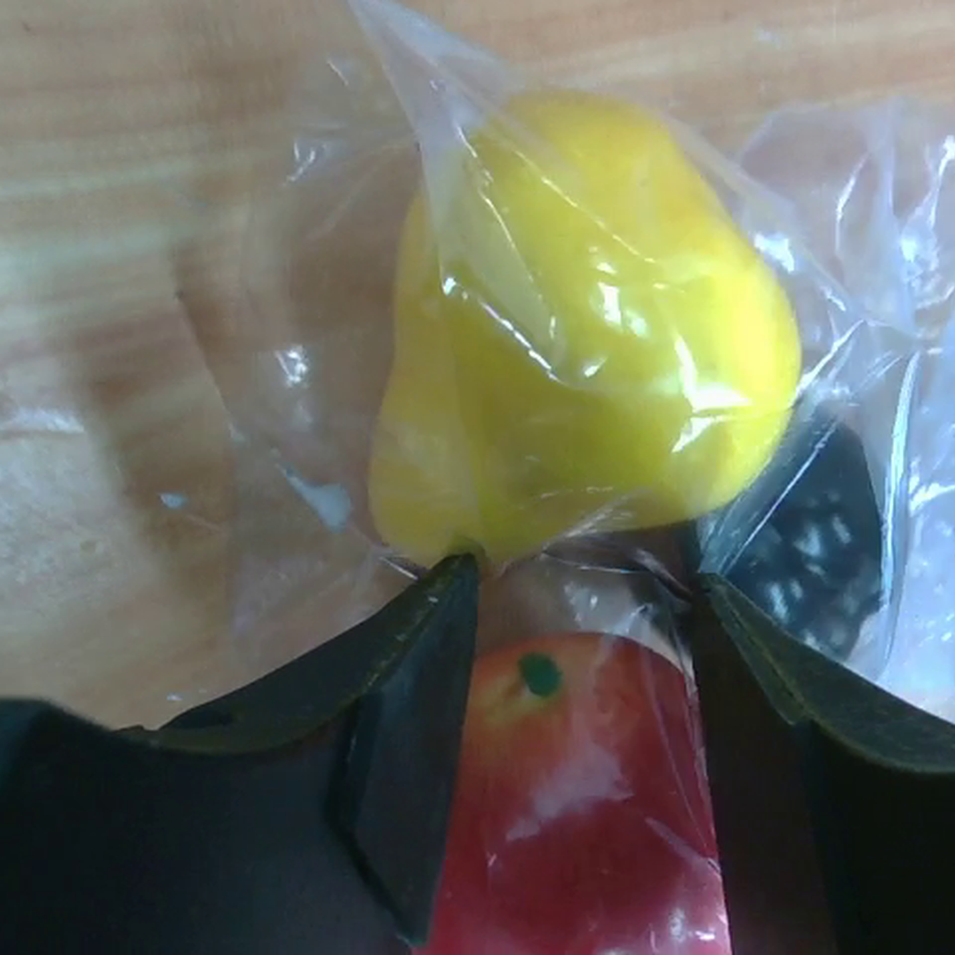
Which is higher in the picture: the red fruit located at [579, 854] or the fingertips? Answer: the fingertips
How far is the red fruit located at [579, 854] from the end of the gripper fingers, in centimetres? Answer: about 5.1 cm
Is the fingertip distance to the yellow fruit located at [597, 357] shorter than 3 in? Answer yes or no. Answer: yes
